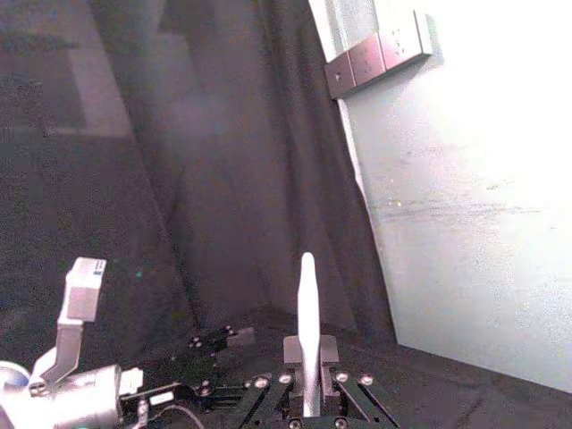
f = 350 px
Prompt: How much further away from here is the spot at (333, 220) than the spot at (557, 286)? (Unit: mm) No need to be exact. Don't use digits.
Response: Two hundred ninety-seven millimetres.

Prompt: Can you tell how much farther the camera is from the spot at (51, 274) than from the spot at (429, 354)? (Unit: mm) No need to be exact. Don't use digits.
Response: One hundred ninety-one millimetres.

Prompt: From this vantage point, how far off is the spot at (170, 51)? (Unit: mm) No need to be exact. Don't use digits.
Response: Eight hundred four millimetres.

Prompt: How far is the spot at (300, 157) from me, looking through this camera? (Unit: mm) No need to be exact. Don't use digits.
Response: Nine hundred four millimetres.

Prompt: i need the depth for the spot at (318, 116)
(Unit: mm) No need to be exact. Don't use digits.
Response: Eight hundred ninety-six millimetres.

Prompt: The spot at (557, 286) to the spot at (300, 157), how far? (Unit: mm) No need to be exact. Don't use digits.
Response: Five hundred ninety-six millimetres.

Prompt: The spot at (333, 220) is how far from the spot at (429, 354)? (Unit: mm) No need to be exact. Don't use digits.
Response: Four hundred sixty-seven millimetres.

